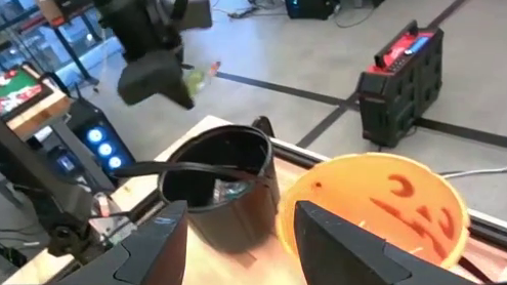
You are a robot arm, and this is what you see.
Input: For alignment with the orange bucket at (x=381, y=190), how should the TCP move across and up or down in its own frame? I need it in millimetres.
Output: Go 194 millimetres right and 124 millimetres down.
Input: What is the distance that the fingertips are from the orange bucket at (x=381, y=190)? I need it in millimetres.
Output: I estimate 364 millimetres.
